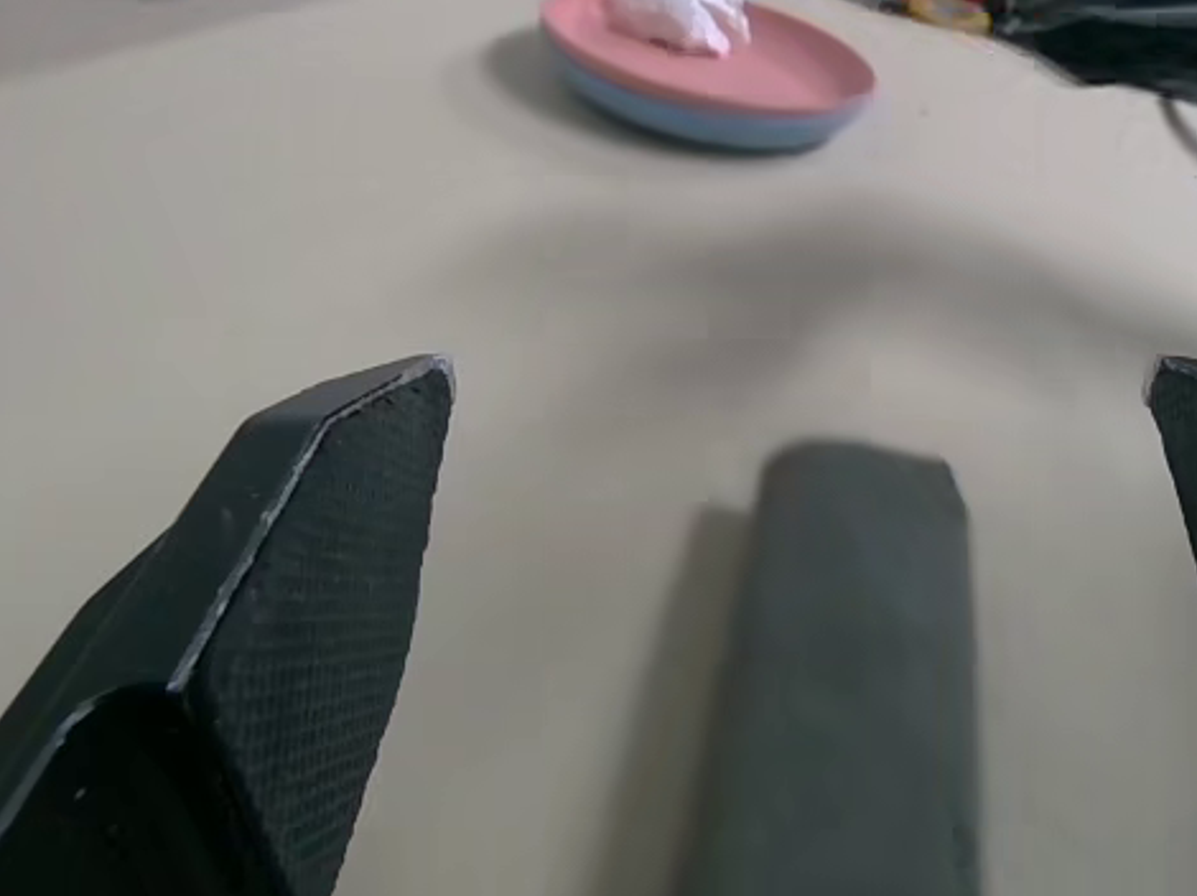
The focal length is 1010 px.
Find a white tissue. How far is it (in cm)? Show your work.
Location: (683, 6)
Edge pixels: (609, 1), (744, 10)
Size in the image = sqrt((744 - 609)^2 + (10 - 1)^2) = 135 px
Real size: about 8.4 cm
Distance = focal length * real size / size in the image = 1010 * 8.4 / 135 = 62.8 cm
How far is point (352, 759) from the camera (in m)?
0.074
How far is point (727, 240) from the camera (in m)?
0.430
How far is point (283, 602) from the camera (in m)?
0.065
